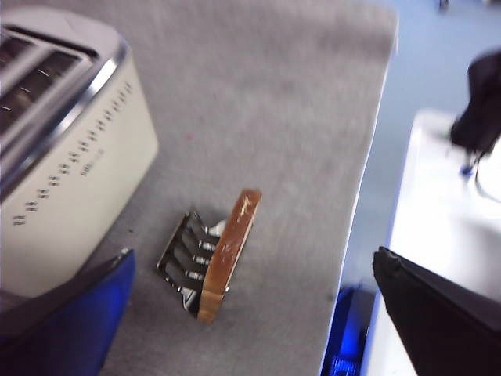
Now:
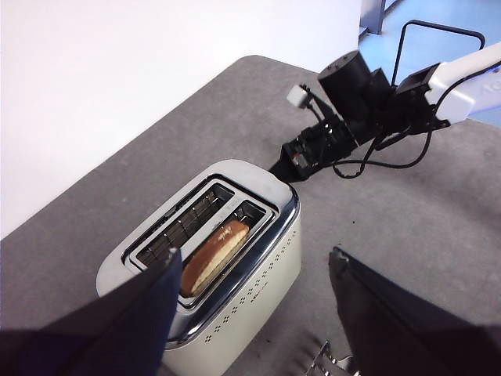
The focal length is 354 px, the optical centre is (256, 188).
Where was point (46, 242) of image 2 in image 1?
out of view
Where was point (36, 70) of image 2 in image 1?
out of view
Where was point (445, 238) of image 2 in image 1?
[306, 97]
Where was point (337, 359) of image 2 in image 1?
[209, 226]
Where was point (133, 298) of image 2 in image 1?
on the gripper
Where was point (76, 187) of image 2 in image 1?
out of view
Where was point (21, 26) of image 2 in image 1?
out of view
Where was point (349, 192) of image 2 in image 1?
[207, 67]
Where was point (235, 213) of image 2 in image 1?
[40, 68]
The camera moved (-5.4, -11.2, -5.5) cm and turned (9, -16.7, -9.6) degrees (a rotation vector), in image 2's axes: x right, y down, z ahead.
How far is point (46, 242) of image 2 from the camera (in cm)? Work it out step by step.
Match in image 1: out of view, so can't triangulate
Estimated depth ≈ 67.5 cm
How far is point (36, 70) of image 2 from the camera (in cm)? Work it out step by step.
Match in image 1: out of view, so can't triangulate
Estimated depth ≈ 62.0 cm
